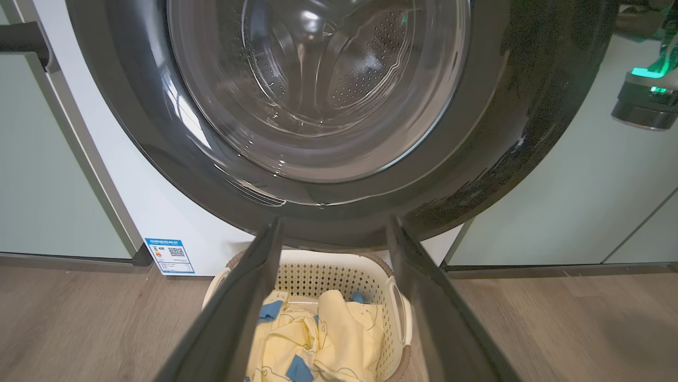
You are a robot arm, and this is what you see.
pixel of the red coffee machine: not in view
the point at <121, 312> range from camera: 20.7 inches
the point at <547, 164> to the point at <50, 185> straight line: 31.1 inches
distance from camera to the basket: 20.8 inches
